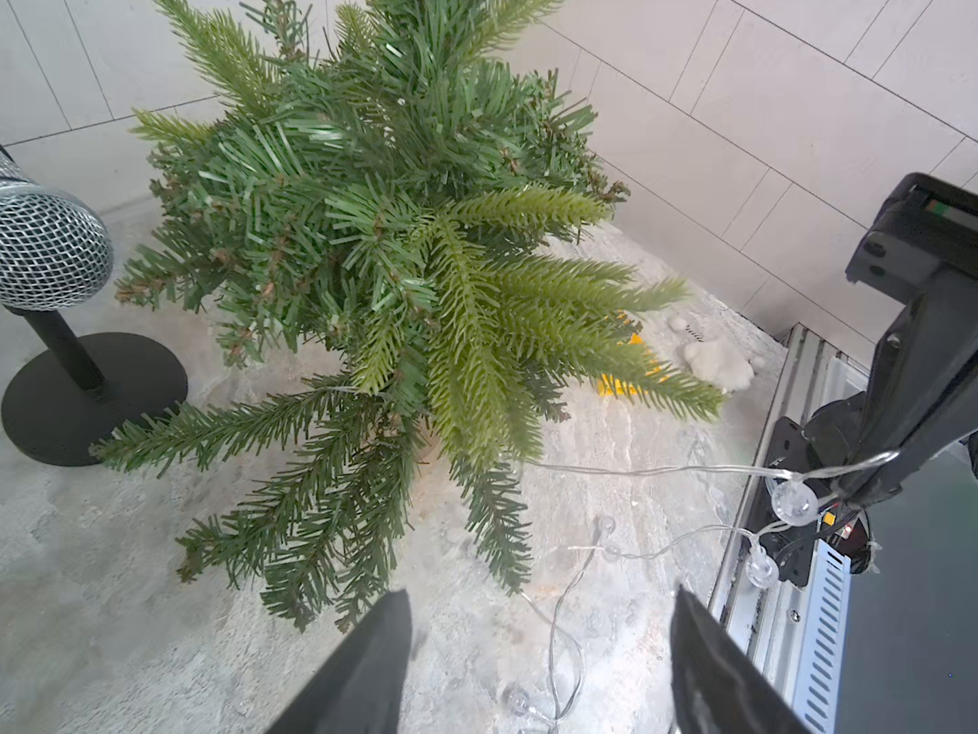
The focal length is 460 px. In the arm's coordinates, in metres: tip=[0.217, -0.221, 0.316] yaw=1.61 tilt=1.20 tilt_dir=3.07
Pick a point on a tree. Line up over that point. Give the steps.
Tree: at (389, 171)
Going straight down, the gripper lands at: (419, 720)
Error right in the image: about -0.065 m
Error up in the image: about 0.157 m
Image right, in the arm's axes = (cos(yaw), sin(yaw)) = (cos(1.61), sin(1.61)) = (-0.039, 0.999)
Image up, in the arm's axes = (-sin(yaw), cos(yaw)) = (-0.999, -0.039)
Move = error right * image right + error up * image up = -0.065 * (-0.039, 0.999) + 0.157 * (-0.999, -0.039) = (-0.154, -0.071) m
Goal = tip + move = (0.217, -0.221) + (-0.154, -0.071) = (0.063, -0.292) m
Length of the move = sqrt((-0.154)^2 + (-0.071)^2) = 0.170 m
Lined up already (within 0.02 m)? 0.170 >= 0.02, so no
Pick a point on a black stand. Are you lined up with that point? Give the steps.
Black stand: at (104, 381)
Going straight down, the gripper lands at: (419, 720)
Error right in the image: about -0.289 m
Error up in the image: about 0.197 m
Image right, in the arm's axes = (cos(yaw), sin(yaw)) = (cos(1.61), sin(1.61)) = (-0.039, 0.999)
Image up, in the arm's axes = (-sin(yaw), cos(yaw)) = (-0.999, -0.039)
Move = error right * image right + error up * image up = -0.289 * (-0.039, 0.999) + 0.197 * (-0.999, -0.039) = (-0.186, -0.296) m
Goal = tip + move = (0.217, -0.221) + (-0.186, -0.296) = (0.031, -0.517) m
Length of the move = sqrt((-0.186)^2 + (-0.296)^2) = 0.350 m
Lined up (within 0.02 m)? 0.350 >= 0.02, so no
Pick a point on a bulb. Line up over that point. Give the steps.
Bulb: at (760, 568)
Going straight down, the gripper lands at: (419, 720)
Error right in the image: about 0.303 m
Error up in the image: about 0.114 m
Image right, in the arm's axes = (cos(yaw), sin(yaw)) = (cos(1.61), sin(1.61)) = (-0.039, 0.999)
Image up, in the arm's axes = (-sin(yaw), cos(yaw)) = (-0.999, -0.039)
Move = error right * image right + error up * image up = 0.303 * (-0.039, 0.999) + 0.114 * (-0.999, -0.039) = (-0.126, 0.298) m
Goal = tip + move = (0.217, -0.221) + (-0.126, 0.298) = (0.091, 0.077) m
Length of the move = sqrt((-0.126)^2 + 0.298^2) = 0.324 m
Lined up already (within 0.02 m)? 0.324 >= 0.02, so no
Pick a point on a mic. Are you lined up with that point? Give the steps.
Mic: at (22, 239)
Going straight down, the gripper lands at: (419, 720)
Error right in the image: about -0.201 m
Error up in the image: about 0.127 m
Image right, in the arm's axes = (cos(yaw), sin(yaw)) = (cos(1.61), sin(1.61)) = (-0.039, 0.999)
Image up, in the arm's axes = (-sin(yaw), cos(yaw)) = (-0.999, -0.039)
Move = error right * image right + error up * image up = -0.201 * (-0.039, 0.999) + 0.127 * (-0.999, -0.039) = (-0.119, -0.206) m
Goal = tip + move = (0.217, -0.221) + (-0.119, -0.206) = (0.098, -0.427) m
Length of the move = sqrt((-0.119)^2 + (-0.206)^2) = 0.238 m
Lined up (within 0.02 m)? 0.238 >= 0.02, so no
